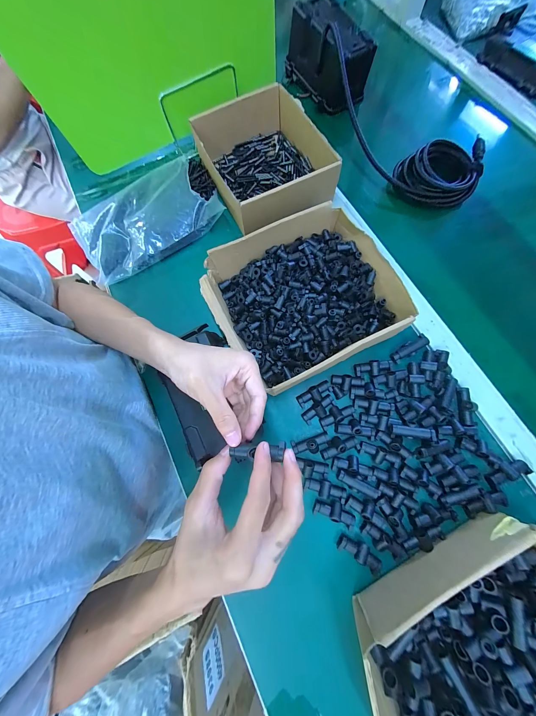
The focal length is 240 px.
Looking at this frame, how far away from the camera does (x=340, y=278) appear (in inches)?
13.37

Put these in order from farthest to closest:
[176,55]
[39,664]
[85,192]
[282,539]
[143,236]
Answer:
[85,192] > [143,236] > [176,55] > [39,664] > [282,539]

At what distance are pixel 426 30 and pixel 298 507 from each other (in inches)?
38.46

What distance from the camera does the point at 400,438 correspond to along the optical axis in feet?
1.011

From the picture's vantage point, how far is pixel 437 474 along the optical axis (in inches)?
11.81

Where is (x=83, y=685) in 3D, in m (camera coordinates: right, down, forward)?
(-0.173, 0.308, 0.233)

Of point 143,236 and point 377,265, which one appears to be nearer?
point 377,265

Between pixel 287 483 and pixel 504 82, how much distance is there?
857mm

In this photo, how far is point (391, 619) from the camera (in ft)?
0.743

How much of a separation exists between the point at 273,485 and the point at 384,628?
17.3cm

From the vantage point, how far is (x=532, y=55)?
452mm

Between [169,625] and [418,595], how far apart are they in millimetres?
352

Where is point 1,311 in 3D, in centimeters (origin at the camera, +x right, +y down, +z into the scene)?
(-21.3, -3.7, 19.7)

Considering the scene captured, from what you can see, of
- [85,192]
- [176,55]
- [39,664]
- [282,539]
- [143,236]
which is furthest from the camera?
[85,192]

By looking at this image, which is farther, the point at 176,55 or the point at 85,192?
the point at 85,192

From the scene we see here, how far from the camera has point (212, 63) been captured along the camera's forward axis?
0.298 meters

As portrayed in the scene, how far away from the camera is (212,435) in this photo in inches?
12.30

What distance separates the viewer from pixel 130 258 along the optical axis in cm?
41.6

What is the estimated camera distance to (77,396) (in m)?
0.244

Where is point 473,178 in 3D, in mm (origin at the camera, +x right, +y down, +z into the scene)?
(348, -301, 395)

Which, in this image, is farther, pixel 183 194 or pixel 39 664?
pixel 183 194

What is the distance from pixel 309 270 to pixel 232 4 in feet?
0.818

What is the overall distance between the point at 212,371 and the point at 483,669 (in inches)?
15.08
